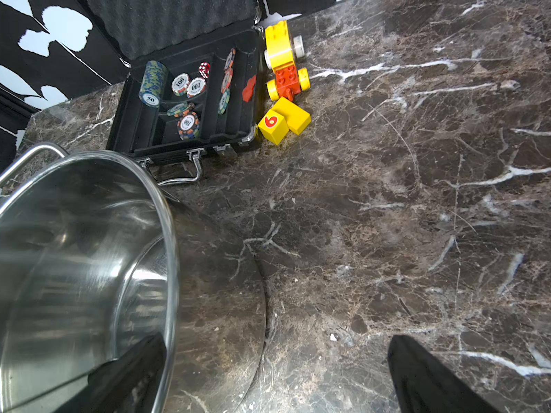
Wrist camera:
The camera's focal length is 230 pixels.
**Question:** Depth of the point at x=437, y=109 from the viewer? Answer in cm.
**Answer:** Maybe 28.4 cm.

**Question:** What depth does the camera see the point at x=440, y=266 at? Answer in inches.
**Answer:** I'd say 9.2 in.

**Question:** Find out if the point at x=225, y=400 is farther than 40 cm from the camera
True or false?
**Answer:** False

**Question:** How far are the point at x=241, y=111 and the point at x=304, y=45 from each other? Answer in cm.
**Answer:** The distance is about 14.9 cm.

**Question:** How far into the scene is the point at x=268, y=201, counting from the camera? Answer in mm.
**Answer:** 318 mm.

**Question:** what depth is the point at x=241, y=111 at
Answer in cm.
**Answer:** Estimated at 36.1 cm.

